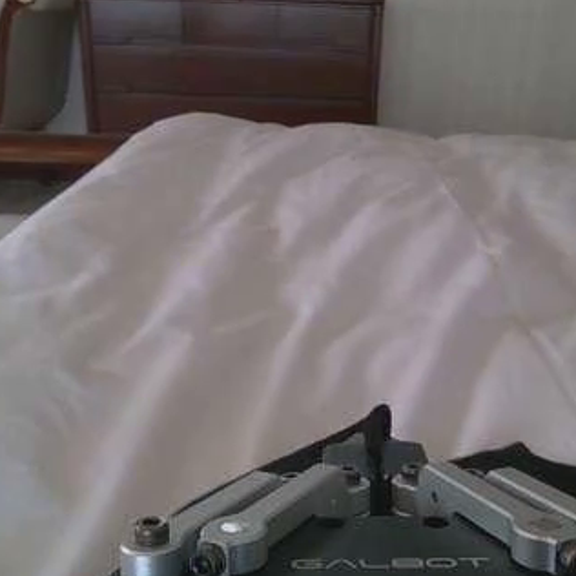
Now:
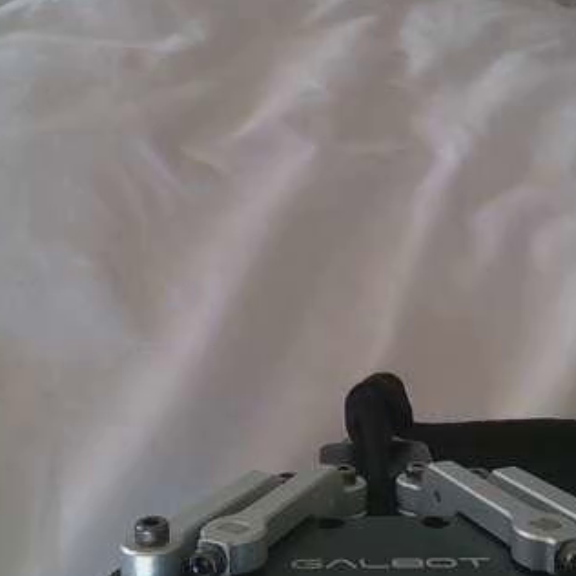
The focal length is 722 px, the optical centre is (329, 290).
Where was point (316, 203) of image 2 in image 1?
[194, 379]
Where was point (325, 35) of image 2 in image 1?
[208, 234]
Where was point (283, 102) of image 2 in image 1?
[169, 305]
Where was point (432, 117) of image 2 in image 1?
[295, 282]
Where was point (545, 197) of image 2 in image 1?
[383, 325]
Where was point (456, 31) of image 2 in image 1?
[322, 198]
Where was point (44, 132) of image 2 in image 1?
out of view
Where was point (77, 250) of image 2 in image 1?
[16, 459]
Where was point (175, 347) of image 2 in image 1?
[91, 507]
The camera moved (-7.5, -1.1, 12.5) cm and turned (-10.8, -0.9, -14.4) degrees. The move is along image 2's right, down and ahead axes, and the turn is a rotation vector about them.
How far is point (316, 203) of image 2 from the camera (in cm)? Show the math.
In image 1: (194, 379)
Lens distortion: small
Corrected for the turn = (194, 379) rotated by (10.8, 0.9, 14.4) degrees = (205, 209)
Disparity in x = 205 - 316 = -111 px
Pixels from centre = 205 - 329 = -124 px
Depth = (focal length * move right - pixels from centre * move ahead) / disparity = (722 * (-7.5) - (-124) * 12.5) / (-111) = (-5415 - (-1550)) / (-111) = -3865 / (-111) = 34.8 cm
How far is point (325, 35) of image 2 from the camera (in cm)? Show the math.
In image 1: (208, 234)
Lens distortion: small
Corrected for the turn = (208, 234) rotated by (10.8, 0.9, 14.4) degrees = (251, 67)
Disparity in x = 251 - 325 = -74 px
Pixels from centre = 251 - 329 = -78 px
Depth = (focal length * move right - pixels from centre * move ahead) / disparity = (722 * (-7.5) - (-78) * 12.5) / (-74) = (-5415 - (-975)) / (-74) = -4440 / (-74) = 60.0 cm
